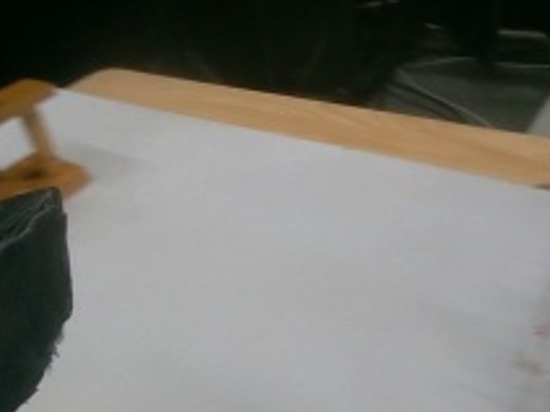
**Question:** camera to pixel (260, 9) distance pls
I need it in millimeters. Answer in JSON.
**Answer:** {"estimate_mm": 1559}

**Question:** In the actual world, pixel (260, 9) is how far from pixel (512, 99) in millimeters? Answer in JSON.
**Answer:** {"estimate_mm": 809}

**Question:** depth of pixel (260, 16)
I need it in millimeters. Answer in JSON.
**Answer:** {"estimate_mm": 1574}

